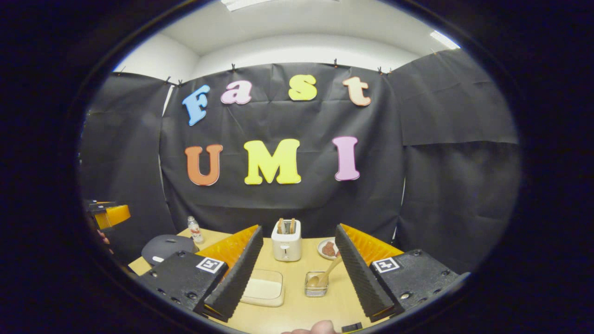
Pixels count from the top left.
Q: Let me know the depth of pixel <366, 239>. Use a full sentence.
A: Pixel <366, 239> has a depth from the camera of 104mm.
Q: I'm checking: pixel <215, 138> further than 2000mm from the camera?
A: no
Q: What's the distance from my viewpoint to pixel <309, 93>? Use a full sentence.
A: The scene depth at pixel <309, 93> is 1016mm.
Q: Give me the depth of pixel <329, 182>. Use a full sentence.
A: Along the camera's viewing axis, pixel <329, 182> is 995mm out.
Q: Determine whether pixel <356, 259> is located at a distance greater than 200mm from the camera.
A: no
Q: Depth to pixel <397, 167>, please. Use a full sentence.
A: The distance from the camera to pixel <397, 167> is 964mm.
Q: What is the distance between the camera and pixel <295, 234>? Use a full sentence.
A: Pixel <295, 234> appears at a camera distance of 635mm.
